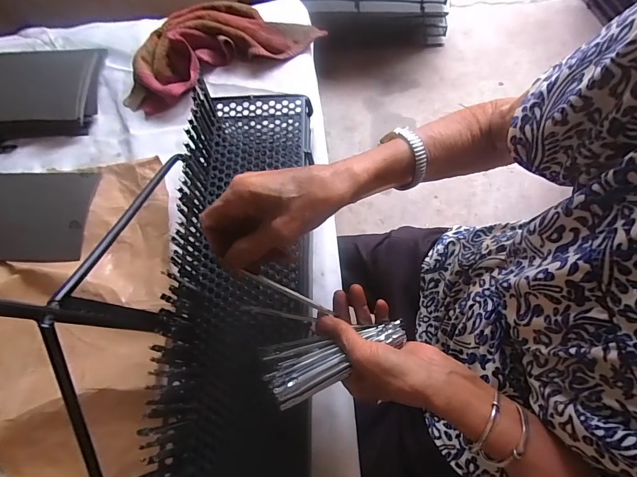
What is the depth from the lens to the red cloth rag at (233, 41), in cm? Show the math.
Opposite edges: (125, 106), (316, 27)
Physical size across the view: about 34.8 cm
Size in the image = sqrt((316 - 125)^2 + (106 - 27)^2) = 207 px
Focal length: about 340 px
Distance from the camera = focal length * physical size / size in the image = 340 * 34.8 / 207 = 57.2 cm
